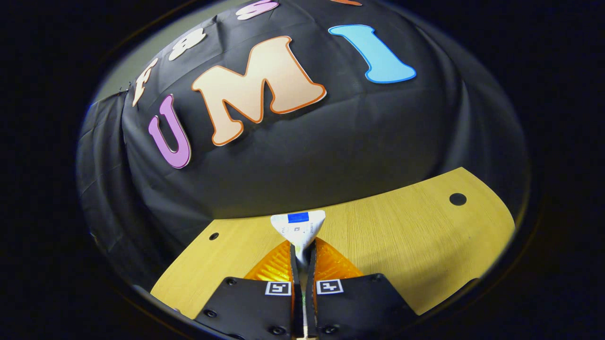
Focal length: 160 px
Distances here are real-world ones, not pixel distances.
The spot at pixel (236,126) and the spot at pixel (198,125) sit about 6.0 inches from each other.
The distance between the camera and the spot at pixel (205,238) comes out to 18.2 inches.
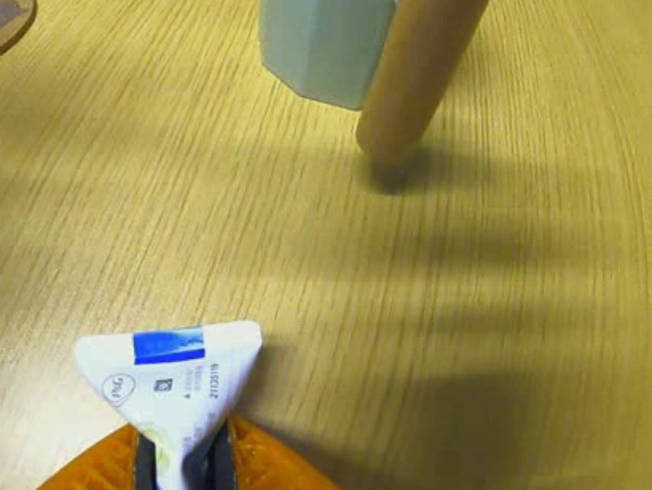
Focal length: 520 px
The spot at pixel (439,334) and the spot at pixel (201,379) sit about 3.2 inches from each other.
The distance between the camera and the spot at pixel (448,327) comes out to 6.7 inches.
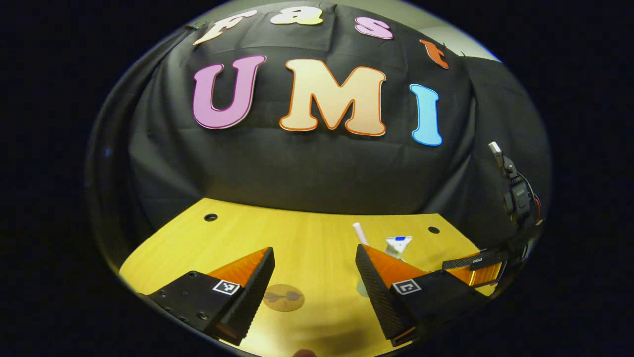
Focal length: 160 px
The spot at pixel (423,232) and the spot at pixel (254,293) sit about 24.9 inches from each other.
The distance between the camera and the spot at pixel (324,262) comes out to 14.1 inches.
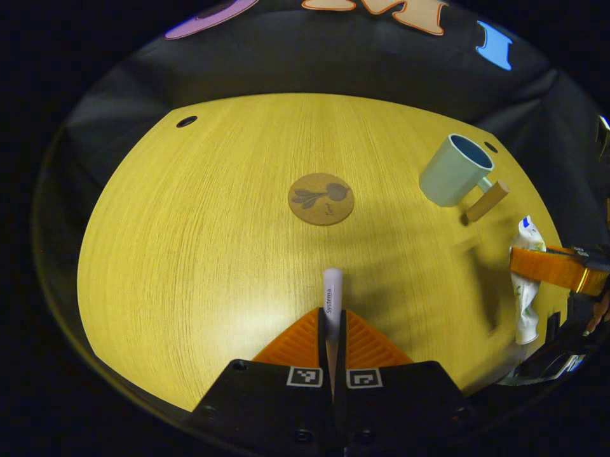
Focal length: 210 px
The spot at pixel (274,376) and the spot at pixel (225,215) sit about 7.2 inches from each other.
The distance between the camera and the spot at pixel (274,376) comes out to 2.5 inches.
